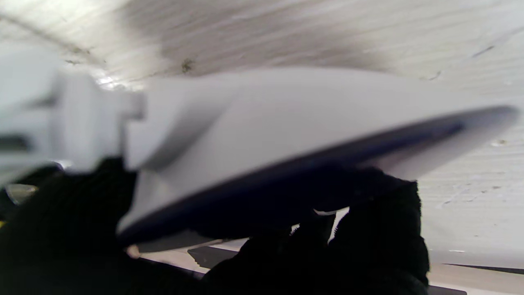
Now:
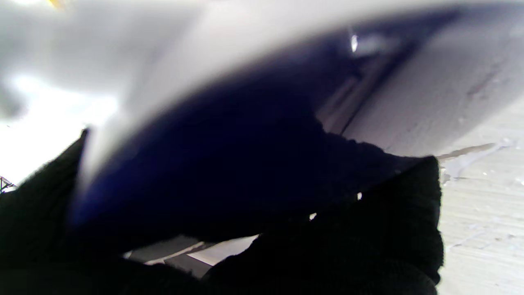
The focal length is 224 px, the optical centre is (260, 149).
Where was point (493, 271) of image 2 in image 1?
[488, 215]
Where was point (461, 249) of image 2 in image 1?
[452, 204]
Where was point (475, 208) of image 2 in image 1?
[453, 171]
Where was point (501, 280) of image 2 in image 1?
[498, 220]
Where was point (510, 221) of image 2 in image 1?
[491, 176]
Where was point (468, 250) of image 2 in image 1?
[459, 204]
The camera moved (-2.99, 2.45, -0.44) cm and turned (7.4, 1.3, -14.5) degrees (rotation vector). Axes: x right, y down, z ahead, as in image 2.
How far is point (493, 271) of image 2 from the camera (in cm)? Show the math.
In image 1: (488, 215)
Lens distortion: too large to triangulate
Estimated depth ≈ 18.8 cm
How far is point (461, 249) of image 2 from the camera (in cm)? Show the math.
In image 1: (452, 204)
Lens distortion: small
With the camera's turn undone = (452, 204) rotated by (-7.4, -1.3, 14.5) degrees = (430, 283)
Disparity in y = 283 − 249 = 34 px
Pixels from centre = 283 − 149 = 134 px
Depth = (focal length × move down − pixels from centre × move ahead) / disparity = (224 × 2.45 − 134 × (-0.44)) / 34 = (548.8 − (-58.96)) / 34 = 607.76 / 34 = 17.9 cm
